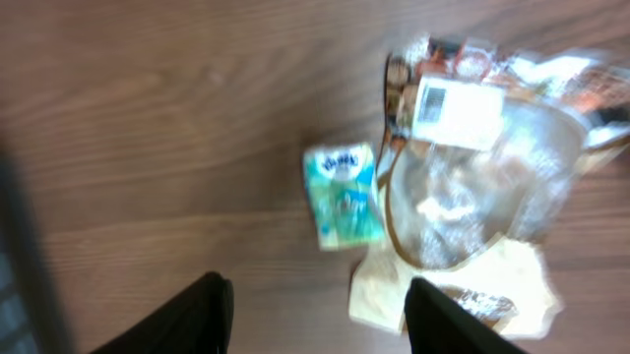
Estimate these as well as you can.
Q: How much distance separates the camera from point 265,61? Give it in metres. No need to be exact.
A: It's 0.25 m away.
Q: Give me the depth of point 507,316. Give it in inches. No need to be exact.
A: Approximately 9 in.
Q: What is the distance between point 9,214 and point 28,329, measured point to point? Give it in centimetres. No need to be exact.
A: Approximately 10 cm.
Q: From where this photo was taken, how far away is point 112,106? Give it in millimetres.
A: The depth is 267 mm.
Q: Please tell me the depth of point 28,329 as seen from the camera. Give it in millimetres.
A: Roughly 267 mm from the viewpoint.
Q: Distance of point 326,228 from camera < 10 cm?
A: No
